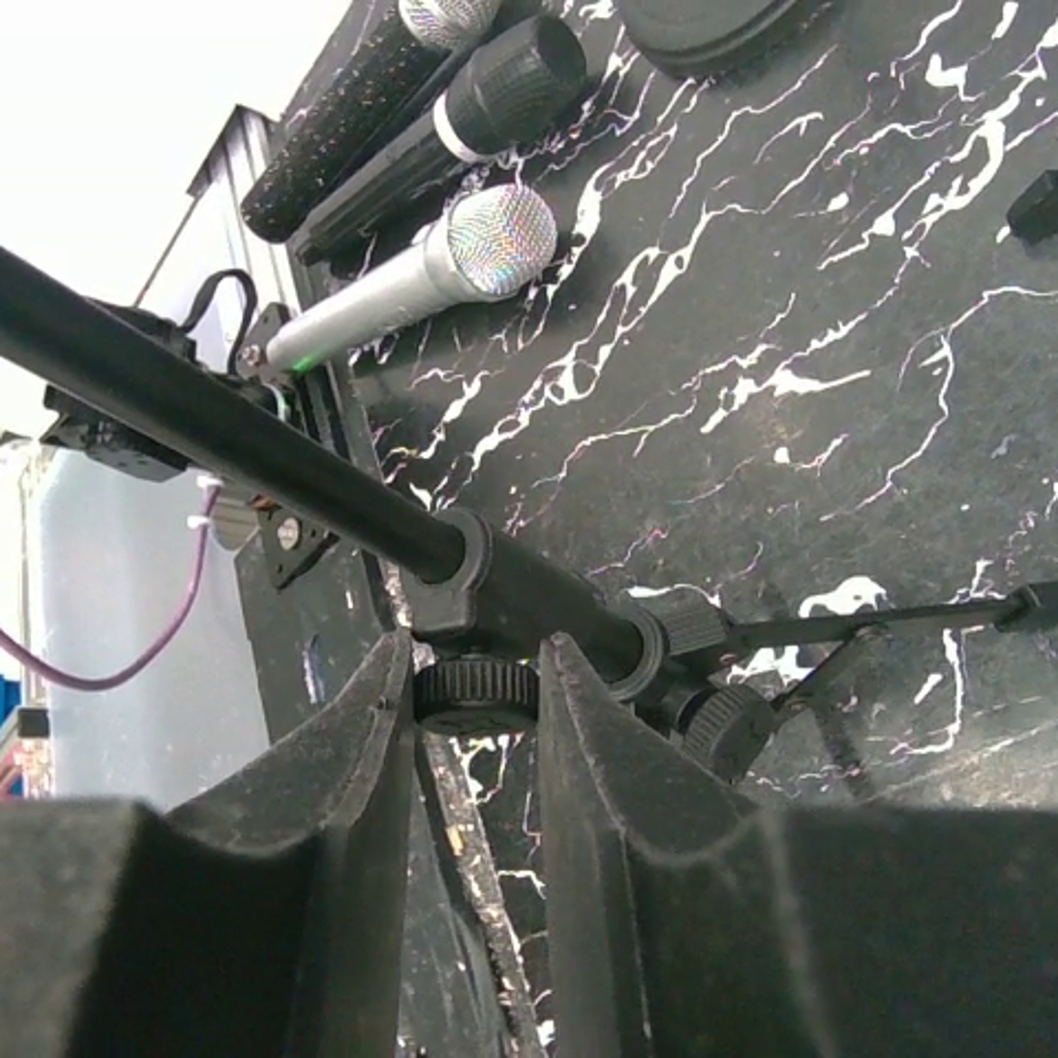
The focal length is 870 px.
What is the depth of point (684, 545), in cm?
32.6
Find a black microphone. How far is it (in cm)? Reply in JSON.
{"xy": [408, 45], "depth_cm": 46.0}
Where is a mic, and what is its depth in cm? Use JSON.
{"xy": [497, 236], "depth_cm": 37.3}
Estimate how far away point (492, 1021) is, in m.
0.366
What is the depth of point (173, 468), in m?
0.493
